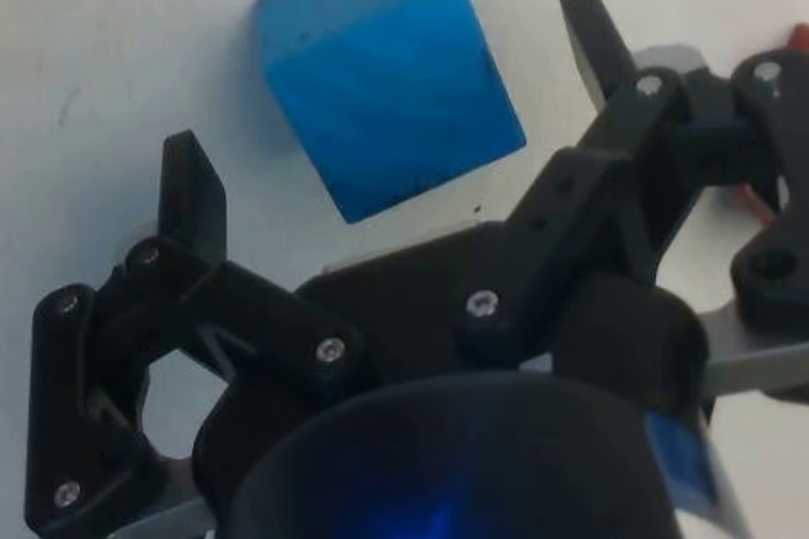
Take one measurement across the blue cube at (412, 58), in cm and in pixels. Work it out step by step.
True size ≈ 4.8 cm
Opposite edges: (290, 120), (479, 25)
Size in the image = √((479 − 290)² + (120 − 25)²) = 212 px
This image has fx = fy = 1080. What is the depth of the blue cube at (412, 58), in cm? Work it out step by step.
Distance from the camera = focal length × true size / size in the image = 1080 × 4.8 / 212 = 24.5 cm
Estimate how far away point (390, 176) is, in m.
0.262
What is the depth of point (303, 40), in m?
0.249
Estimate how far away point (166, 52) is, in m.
0.297
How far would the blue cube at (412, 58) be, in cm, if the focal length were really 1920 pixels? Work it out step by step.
Distance from the camera = focal length × true size / size in the image = 1920 × 4.8 / 212 = 43.5 cm
